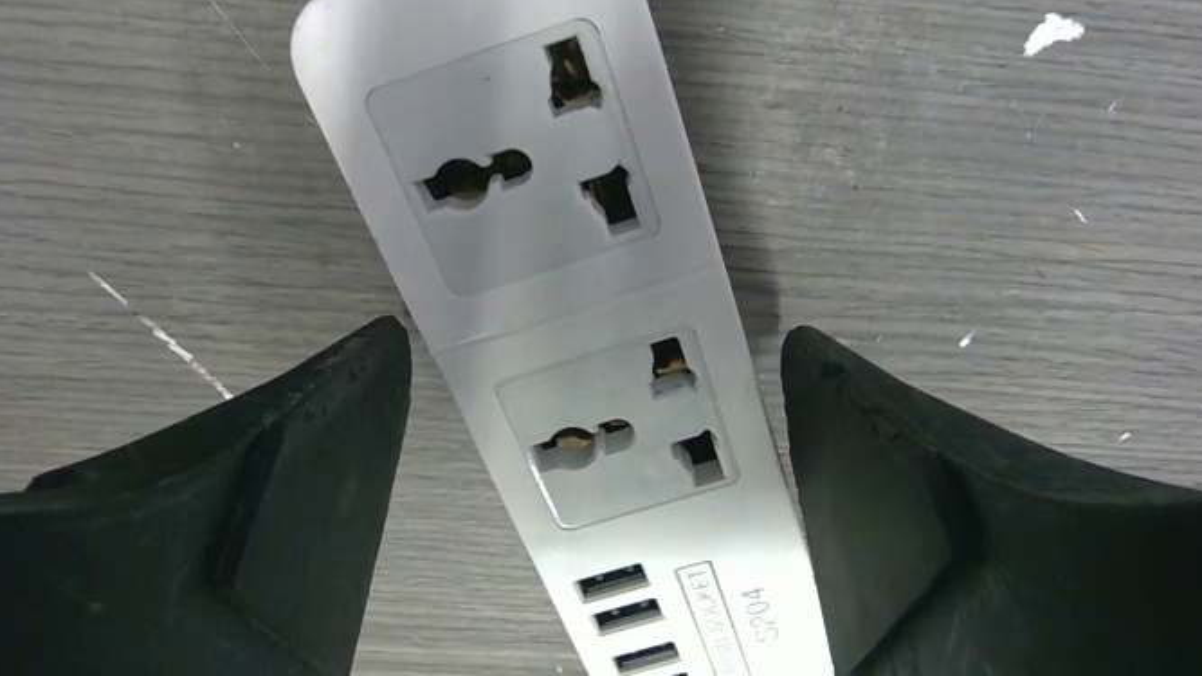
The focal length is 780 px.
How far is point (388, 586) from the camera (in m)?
0.183
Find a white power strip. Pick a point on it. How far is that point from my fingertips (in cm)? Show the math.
Where the fingertips would meet: at (592, 342), depth: about 14.9 cm
White power strip: at (474, 54), depth: about 10.4 cm
Forward = object depth - fingertip depth = 10.4 - 14.9 = -4.5 cm
Right of the fingertips: about -1.5 cm
Down from the fingertips: about -4.4 cm
Total distance = sqrt(forward^2 + right^2 + down^2) = sqrt((-4.5)^2 + (-1.5)^2 + (-4.4)^2) = 6.5 cm
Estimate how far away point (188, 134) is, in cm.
13.8
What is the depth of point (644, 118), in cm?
10.9
